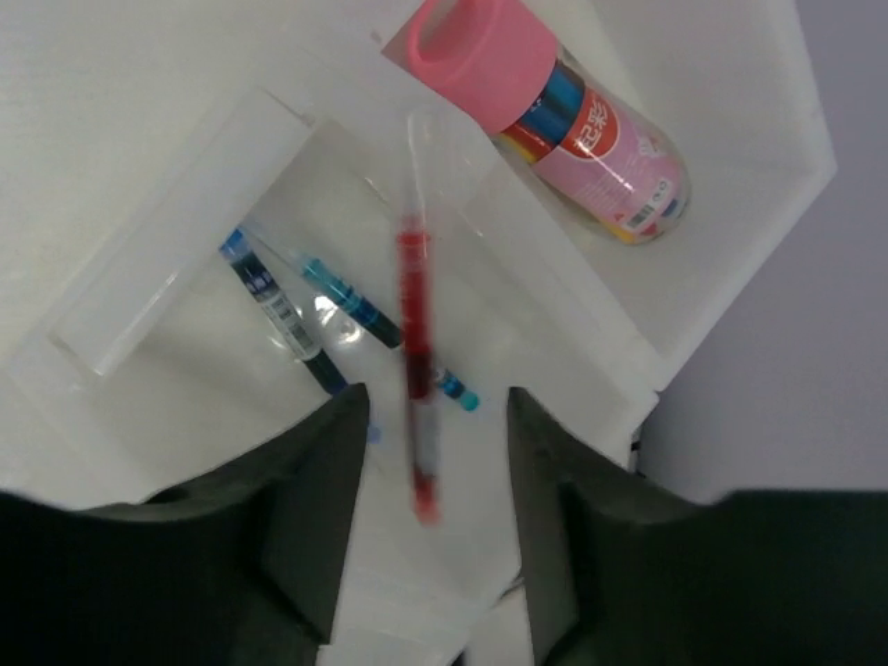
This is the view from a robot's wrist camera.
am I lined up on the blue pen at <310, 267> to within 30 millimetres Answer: Nope.
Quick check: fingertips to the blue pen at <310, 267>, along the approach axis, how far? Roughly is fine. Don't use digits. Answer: Sixty-six millimetres.
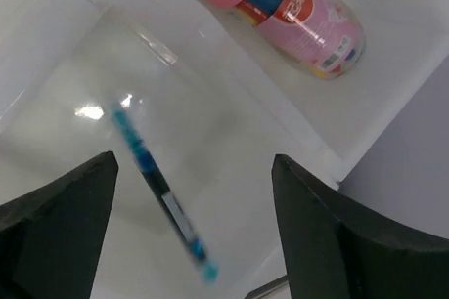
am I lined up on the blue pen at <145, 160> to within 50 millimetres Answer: Nope.
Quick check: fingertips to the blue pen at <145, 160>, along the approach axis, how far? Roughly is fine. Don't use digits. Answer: Forty-five millimetres.
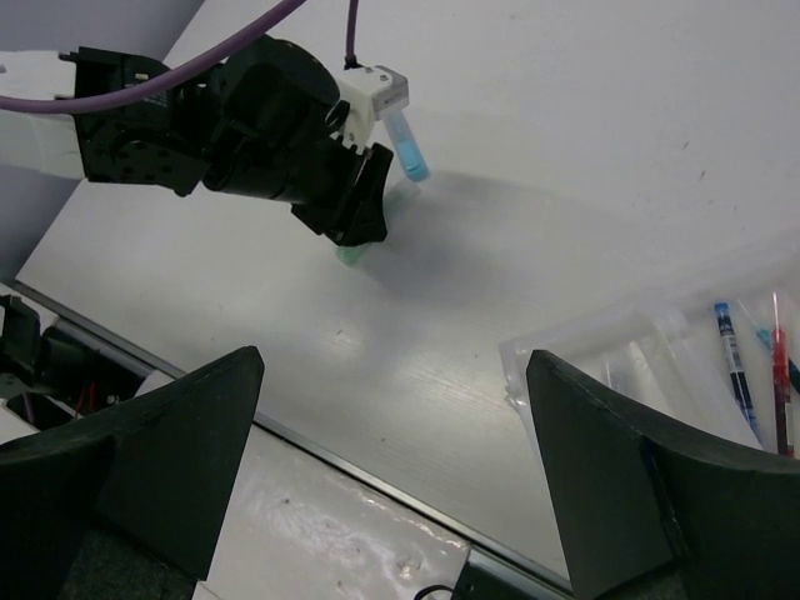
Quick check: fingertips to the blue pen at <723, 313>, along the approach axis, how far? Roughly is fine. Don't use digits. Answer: One hundred sixty-three millimetres.
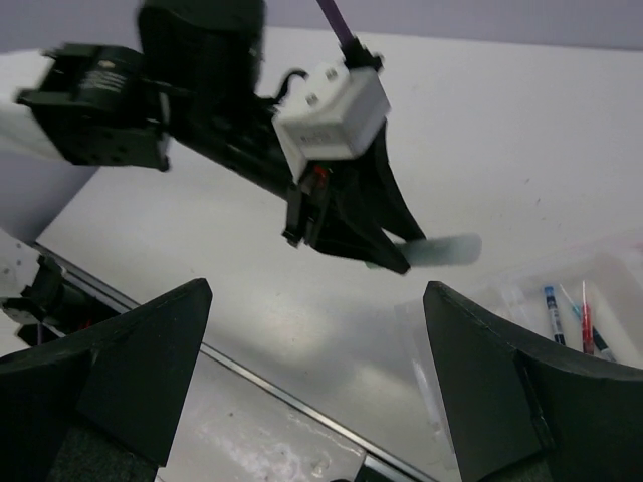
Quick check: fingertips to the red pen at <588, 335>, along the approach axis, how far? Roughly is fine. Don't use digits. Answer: One hundred nine millimetres.
